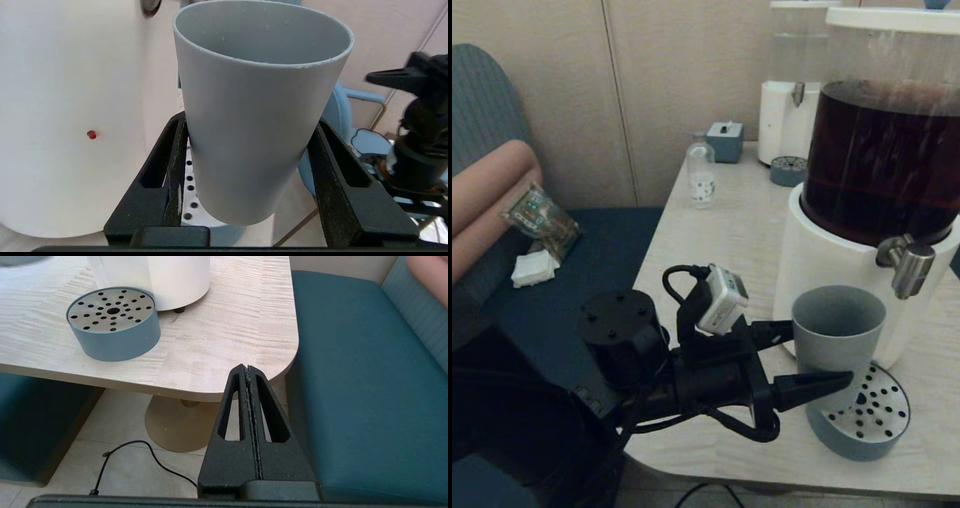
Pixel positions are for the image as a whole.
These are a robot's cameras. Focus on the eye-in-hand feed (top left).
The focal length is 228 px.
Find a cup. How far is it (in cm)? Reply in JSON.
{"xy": [252, 115], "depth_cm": 8.7}
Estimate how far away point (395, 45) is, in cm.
107.8
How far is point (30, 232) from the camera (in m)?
0.244
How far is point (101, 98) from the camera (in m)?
0.178
